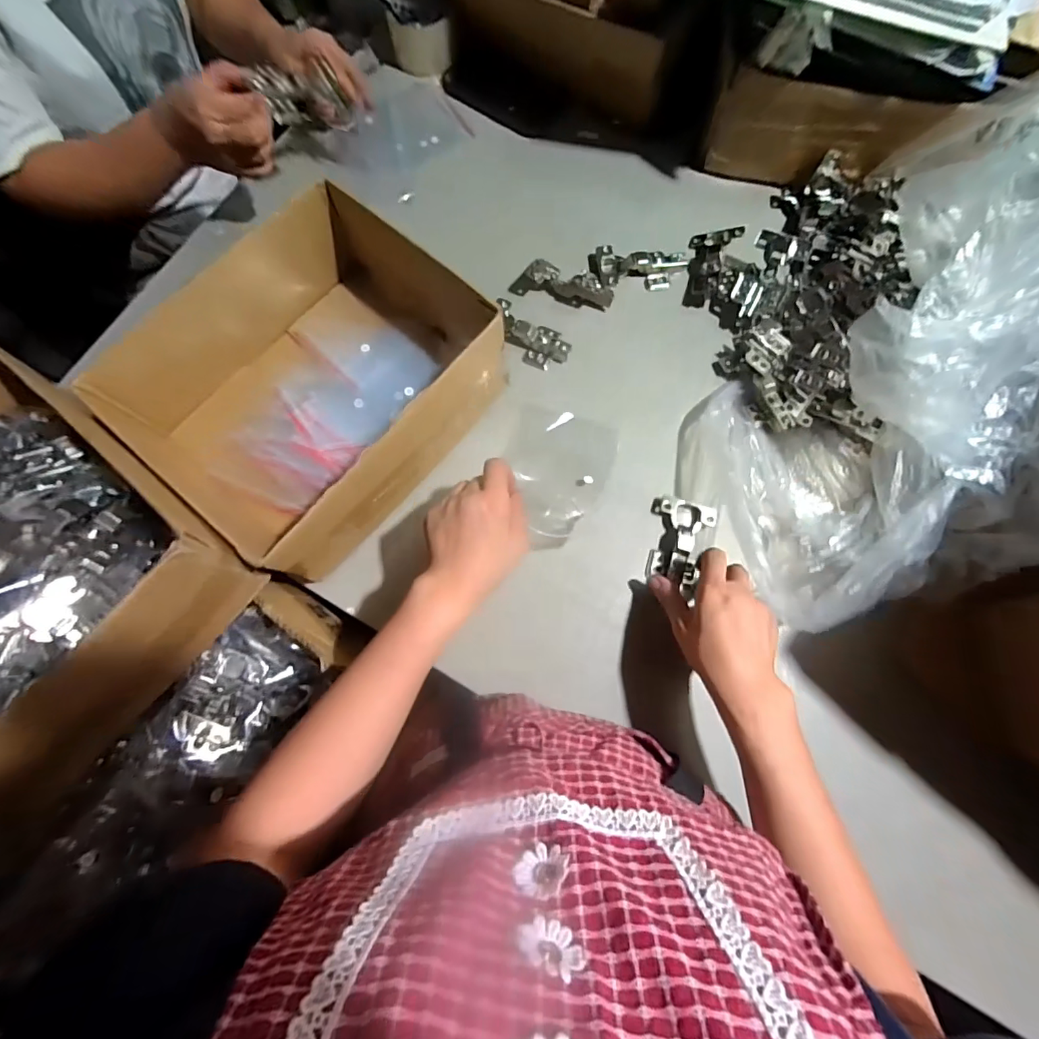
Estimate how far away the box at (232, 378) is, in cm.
49.6
